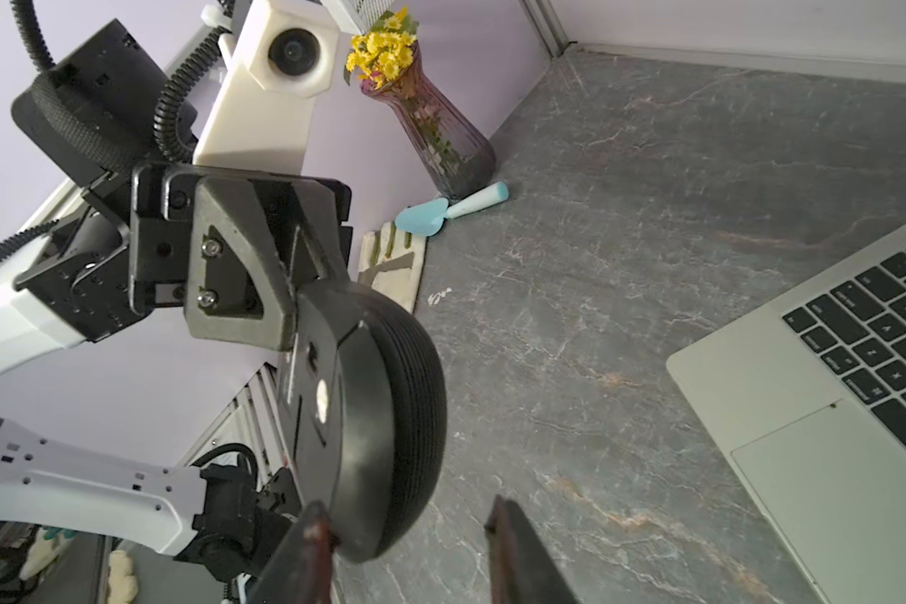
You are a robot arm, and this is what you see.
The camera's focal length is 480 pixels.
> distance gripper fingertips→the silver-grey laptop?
Roughly 15.5 in.
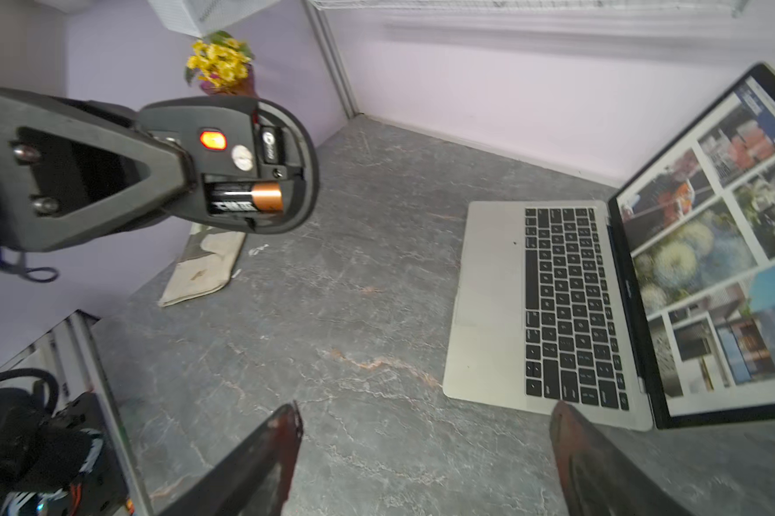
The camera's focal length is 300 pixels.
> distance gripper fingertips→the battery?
Roughly 4.7 in.
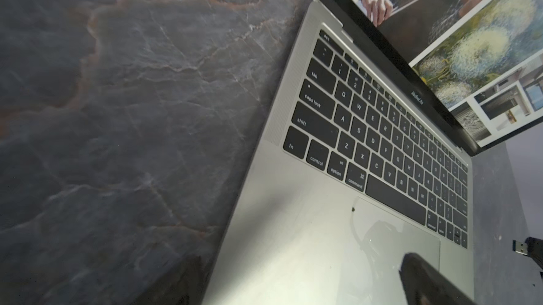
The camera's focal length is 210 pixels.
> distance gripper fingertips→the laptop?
Roughly 8.1 in.
